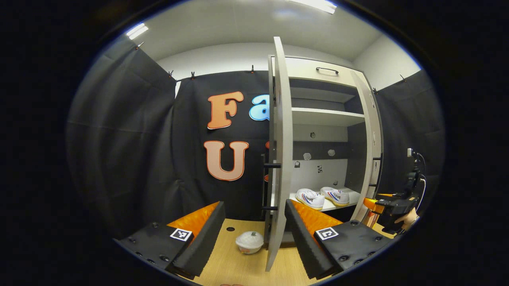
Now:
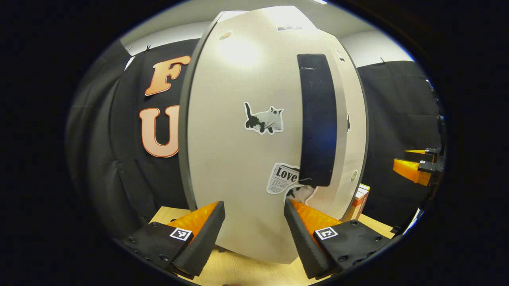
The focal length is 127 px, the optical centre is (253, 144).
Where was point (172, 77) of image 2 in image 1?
[231, 114]
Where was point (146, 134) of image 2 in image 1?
[211, 162]
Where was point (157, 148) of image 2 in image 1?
[222, 173]
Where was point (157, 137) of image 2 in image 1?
[222, 165]
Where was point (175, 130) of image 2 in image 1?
[240, 161]
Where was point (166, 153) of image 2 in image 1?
[230, 177]
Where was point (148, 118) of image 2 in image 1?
[213, 149]
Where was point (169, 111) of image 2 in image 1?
[234, 145]
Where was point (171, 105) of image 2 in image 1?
[236, 140]
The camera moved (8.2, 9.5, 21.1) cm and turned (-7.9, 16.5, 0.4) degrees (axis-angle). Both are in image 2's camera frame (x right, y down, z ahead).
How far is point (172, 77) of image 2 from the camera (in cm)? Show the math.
In image 1: (231, 114)
Lens distortion: too large to triangulate
Depth ≈ 53.8 cm
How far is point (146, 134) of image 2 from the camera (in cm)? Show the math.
In image 1: (211, 162)
Lens distortion: too large to triangulate
Depth ≈ 53.9 cm
